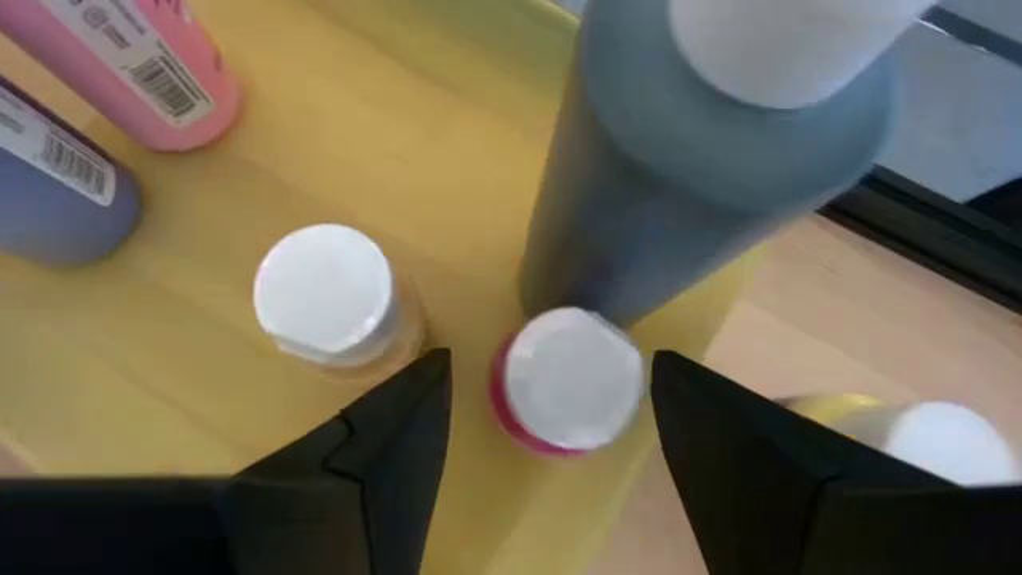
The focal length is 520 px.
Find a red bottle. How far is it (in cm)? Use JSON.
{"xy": [558, 384], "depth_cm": 9.9}
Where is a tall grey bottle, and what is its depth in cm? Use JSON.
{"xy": [687, 176], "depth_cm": 7.2}
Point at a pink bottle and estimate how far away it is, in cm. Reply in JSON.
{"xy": [152, 72], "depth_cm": 17.1}
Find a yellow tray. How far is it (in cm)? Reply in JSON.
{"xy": [240, 208], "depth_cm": 20.9}
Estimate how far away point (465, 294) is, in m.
0.206
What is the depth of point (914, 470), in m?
0.061
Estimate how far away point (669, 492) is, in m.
0.191
